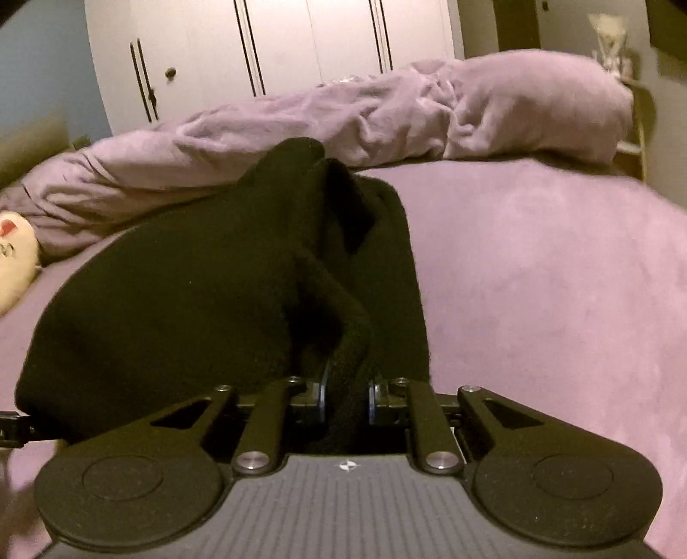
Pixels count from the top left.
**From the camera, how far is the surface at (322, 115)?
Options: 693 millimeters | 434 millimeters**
434 millimeters

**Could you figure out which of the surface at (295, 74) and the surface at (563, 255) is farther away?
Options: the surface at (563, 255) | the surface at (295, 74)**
the surface at (295, 74)

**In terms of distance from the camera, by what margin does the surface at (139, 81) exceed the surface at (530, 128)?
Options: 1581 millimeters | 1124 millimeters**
1124 millimeters

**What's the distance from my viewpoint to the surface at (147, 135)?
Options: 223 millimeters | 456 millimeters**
456 millimeters

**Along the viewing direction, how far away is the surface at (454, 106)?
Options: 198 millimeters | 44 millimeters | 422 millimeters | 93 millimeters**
422 millimeters

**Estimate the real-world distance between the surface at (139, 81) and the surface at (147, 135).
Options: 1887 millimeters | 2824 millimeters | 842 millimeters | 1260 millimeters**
1887 millimeters

